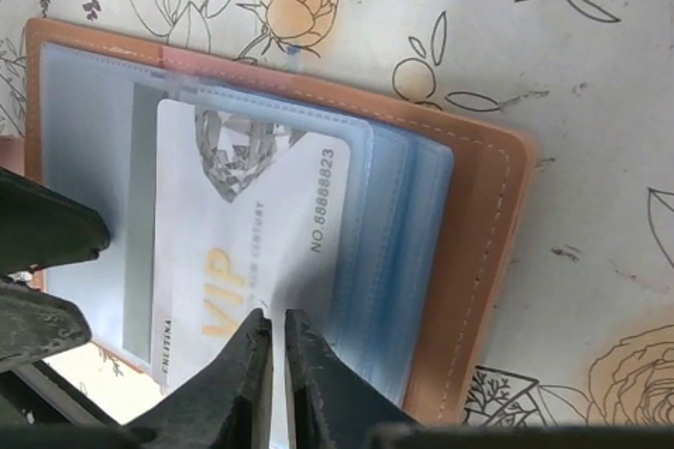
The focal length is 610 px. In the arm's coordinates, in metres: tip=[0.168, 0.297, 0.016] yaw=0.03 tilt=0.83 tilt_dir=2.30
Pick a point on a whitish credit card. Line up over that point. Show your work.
Whitish credit card: at (243, 220)
Where the gripper would land: (287, 318)
Gap right in the image ≈ -0.013 m
Gap up in the image ≈ 0.023 m
Image right, in the arm's axes = (cos(yaw), sin(yaw)) = (cos(0.03), sin(0.03)) = (1.000, 0.030)
Image up, in the arm's axes = (-sin(yaw), cos(yaw)) = (-0.030, 1.000)
Move = gap right * image right + gap up * image up = -0.013 * (1.000, 0.030) + 0.023 * (-0.030, 1.000) = (-0.014, 0.023) m
Goal = tip + move = (0.168, 0.297) + (-0.014, 0.023) = (0.154, 0.320) m
Length of the move = sqrt((-0.014)^2 + 0.023^2) = 0.027 m
Already lined up (within 0.02 m)? 0.027 >= 0.02, so no
